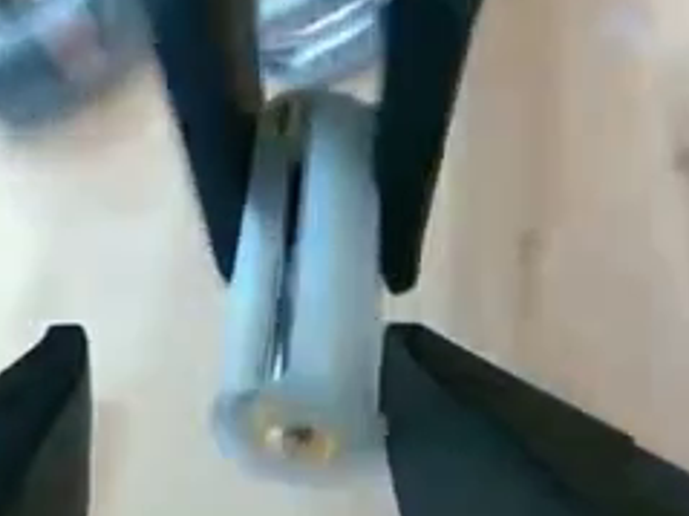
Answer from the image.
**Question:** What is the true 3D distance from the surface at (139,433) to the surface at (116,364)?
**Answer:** Measured point to point, the surface at (139,433) and the surface at (116,364) are 2.5 cm apart.

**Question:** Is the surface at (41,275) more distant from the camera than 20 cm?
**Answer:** Yes.

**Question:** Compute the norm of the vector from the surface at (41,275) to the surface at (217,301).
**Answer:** The real-world distance between the surface at (41,275) and the surface at (217,301) is approximately 6.8 cm.

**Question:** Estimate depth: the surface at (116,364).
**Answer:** By my estimate, the surface at (116,364) is 25.8 cm from the camera.

